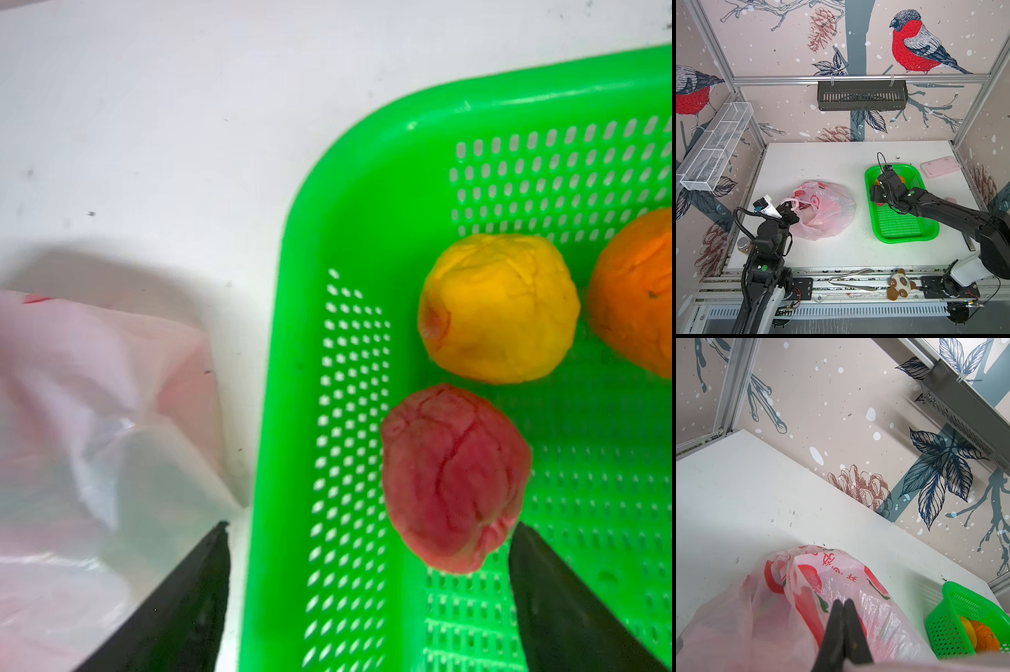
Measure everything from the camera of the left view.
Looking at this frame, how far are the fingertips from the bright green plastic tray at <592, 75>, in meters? The straight-line distance between the gripper tips and the bright green plastic tray at <592, 75> is 0.170 m.
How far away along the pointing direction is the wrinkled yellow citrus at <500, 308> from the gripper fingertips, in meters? Counting only the direction the gripper points, the wrinkled yellow citrus at <500, 308> is ahead of the jaw tips by 0.077 m.
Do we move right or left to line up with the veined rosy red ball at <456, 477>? Relative to the end effector, the veined rosy red ball at <456, 477> falls on the right.
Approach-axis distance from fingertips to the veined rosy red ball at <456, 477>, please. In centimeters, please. The remaining forward travel before the fingers are even with the veined rosy red ball at <456, 477> is 3.9 cm.
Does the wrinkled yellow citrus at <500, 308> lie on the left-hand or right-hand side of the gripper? The wrinkled yellow citrus at <500, 308> lies to the gripper's right.
